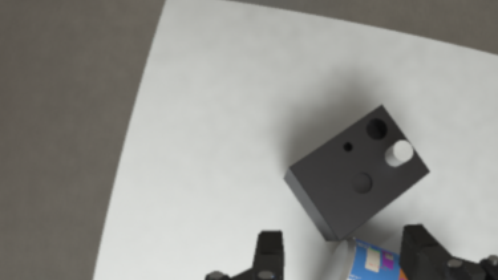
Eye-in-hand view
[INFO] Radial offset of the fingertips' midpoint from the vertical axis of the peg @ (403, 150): 9.5cm
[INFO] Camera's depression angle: 77°
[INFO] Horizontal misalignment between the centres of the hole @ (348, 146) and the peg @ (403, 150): 3.7cm
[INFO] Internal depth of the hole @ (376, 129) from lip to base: 1.9cm
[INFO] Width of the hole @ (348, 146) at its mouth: 0.7cm
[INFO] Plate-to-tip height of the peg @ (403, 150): 2.1cm
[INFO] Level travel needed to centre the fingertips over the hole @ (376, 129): 10.3cm
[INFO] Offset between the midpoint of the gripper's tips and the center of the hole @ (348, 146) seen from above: 8.0cm
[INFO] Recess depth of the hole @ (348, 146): 1.4cm
